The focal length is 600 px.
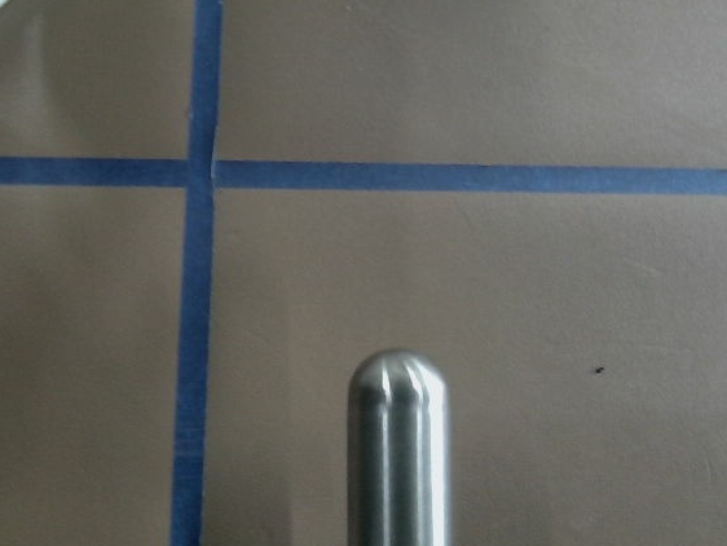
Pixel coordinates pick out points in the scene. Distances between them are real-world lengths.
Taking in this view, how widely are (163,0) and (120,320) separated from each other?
113 millimetres

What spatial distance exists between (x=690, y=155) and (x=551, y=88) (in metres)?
0.055

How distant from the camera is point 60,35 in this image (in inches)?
8.13

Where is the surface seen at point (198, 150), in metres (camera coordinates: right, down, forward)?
(-0.056, -0.042, 0.205)

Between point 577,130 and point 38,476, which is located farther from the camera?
point 577,130

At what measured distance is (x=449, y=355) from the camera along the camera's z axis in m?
0.202

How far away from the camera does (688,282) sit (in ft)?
0.693

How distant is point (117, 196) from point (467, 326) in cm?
12.6

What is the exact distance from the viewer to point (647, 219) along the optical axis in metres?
0.213

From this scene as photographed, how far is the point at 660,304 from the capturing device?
0.687ft

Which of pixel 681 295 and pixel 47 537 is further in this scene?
pixel 681 295

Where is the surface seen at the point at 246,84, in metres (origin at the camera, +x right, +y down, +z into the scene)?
(-0.041, -0.066, 0.209)

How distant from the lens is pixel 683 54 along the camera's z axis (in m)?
0.223

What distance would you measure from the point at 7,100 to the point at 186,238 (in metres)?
0.078

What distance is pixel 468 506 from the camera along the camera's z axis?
196mm

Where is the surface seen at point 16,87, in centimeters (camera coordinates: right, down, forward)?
(-11.9, -6.3, 20.3)

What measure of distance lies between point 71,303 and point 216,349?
0.162 ft

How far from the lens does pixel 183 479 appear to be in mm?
190

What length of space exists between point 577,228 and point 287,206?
10.1cm

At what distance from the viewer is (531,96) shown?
0.709 ft
